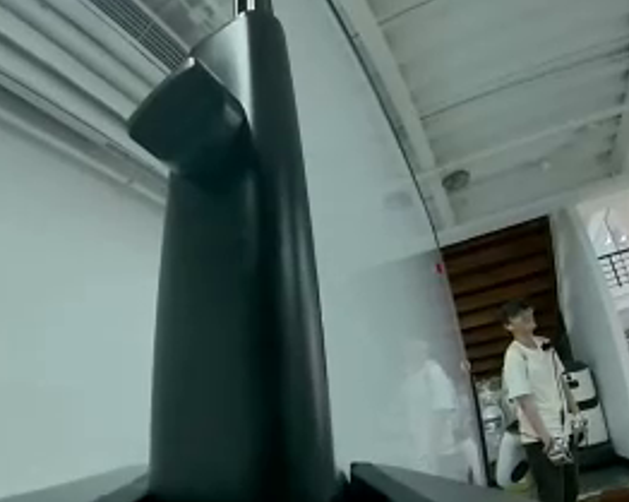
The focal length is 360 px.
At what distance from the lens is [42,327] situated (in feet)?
4.191

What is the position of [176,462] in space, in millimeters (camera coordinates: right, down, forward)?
(-34, 52, 77)

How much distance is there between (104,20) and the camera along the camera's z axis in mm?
1291

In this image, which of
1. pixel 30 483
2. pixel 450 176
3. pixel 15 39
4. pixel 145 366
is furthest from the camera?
pixel 450 176

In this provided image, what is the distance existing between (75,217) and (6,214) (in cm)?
37.6

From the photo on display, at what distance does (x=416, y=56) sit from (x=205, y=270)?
215.9cm

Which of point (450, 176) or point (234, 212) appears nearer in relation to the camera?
point (234, 212)

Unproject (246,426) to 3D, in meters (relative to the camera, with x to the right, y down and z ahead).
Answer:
(-0.016, 0.041, 0.078)

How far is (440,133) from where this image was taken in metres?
2.409

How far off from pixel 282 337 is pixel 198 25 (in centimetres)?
191.7

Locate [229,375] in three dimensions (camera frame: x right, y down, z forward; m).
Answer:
(-0.021, 0.030, 0.083)

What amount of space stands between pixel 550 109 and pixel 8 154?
3210mm

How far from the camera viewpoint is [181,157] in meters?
0.102

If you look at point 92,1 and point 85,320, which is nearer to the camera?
point 92,1

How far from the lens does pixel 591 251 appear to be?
275.9 centimetres

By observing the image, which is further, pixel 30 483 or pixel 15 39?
pixel 15 39

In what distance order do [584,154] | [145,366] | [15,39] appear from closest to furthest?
[15,39] < [145,366] < [584,154]

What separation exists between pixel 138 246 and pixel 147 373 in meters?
0.747

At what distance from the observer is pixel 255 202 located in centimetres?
9.9

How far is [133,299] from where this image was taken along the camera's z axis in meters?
1.802

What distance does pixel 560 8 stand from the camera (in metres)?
1.617

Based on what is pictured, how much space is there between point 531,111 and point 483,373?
125.16 inches

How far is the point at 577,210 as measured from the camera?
295.7 centimetres
